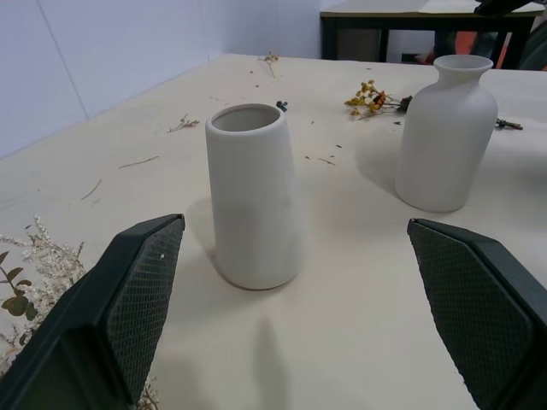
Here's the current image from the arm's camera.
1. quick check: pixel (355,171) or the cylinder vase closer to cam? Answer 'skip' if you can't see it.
The cylinder vase.
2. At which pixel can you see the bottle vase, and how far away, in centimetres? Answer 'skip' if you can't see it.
(444,131), 27.7 cm
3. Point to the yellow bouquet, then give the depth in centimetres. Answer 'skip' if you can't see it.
(373,103), 50.3 cm
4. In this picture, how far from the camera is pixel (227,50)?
88.7 cm.
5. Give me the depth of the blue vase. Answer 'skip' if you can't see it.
skip
